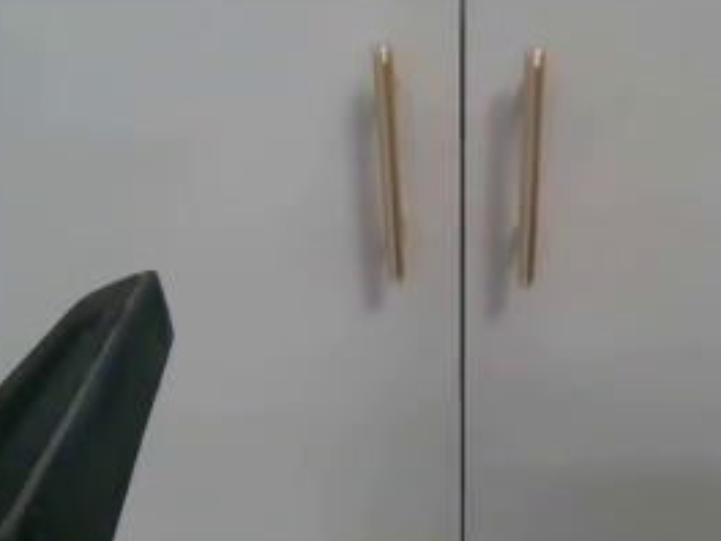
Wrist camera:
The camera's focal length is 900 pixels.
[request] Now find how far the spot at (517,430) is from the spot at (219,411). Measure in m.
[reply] It's about 0.229 m.
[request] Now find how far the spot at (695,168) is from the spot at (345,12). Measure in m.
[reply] It's about 0.222 m.
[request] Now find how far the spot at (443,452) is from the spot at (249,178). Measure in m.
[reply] It's about 0.269 m.
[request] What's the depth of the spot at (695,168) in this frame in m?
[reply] About 0.520 m.
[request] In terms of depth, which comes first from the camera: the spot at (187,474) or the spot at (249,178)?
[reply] Looks like the spot at (249,178).
